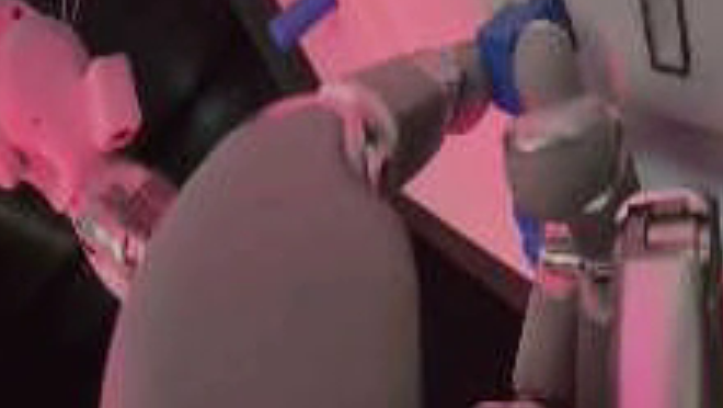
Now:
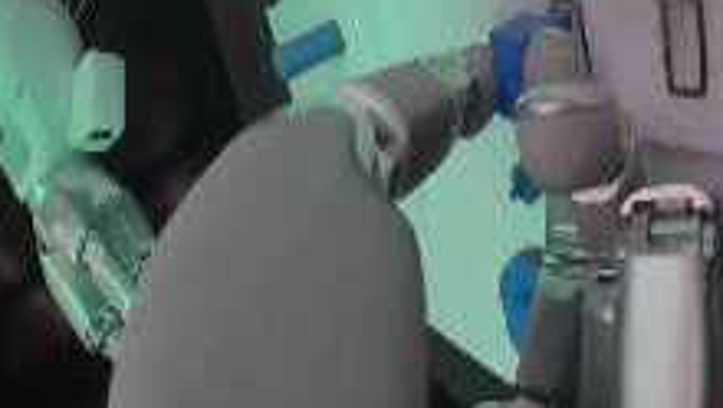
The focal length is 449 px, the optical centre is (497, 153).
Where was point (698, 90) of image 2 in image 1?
[681, 69]
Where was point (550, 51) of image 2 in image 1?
[537, 47]
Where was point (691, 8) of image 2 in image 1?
out of view
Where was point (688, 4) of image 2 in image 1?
out of view
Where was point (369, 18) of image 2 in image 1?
out of view
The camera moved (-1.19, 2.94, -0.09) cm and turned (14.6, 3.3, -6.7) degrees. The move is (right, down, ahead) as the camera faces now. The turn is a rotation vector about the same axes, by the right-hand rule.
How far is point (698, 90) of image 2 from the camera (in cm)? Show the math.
Match in image 1: (681, 69)
Lens distortion: too large to triangulate
Depth ≈ 11.1 cm
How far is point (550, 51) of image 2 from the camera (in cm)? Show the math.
Match in image 1: (537, 47)
Lens distortion: too large to triangulate
Depth ≈ 11.8 cm
